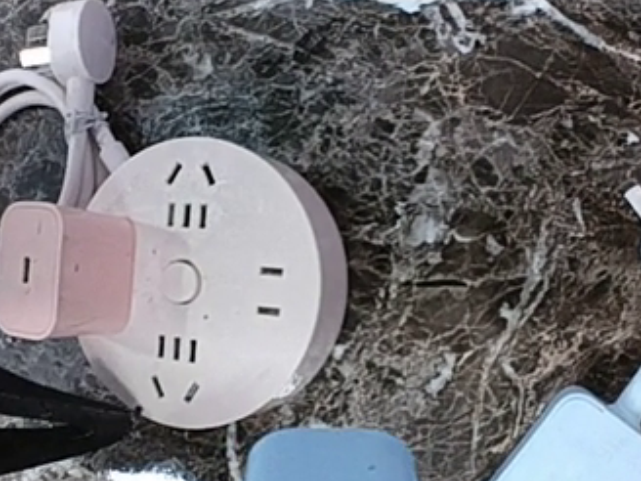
Operator: whether point 616,161 is farther from the viewer than point 286,452
A) Yes
B) No
Robot: A
Operator: whether point 509,214 is farther from the viewer than point 256,90
A) No
B) Yes
Robot: A
Operator: Estimate how far from the lens point 397,280 is.
A) 333 mm
B) 229 mm
Robot: B
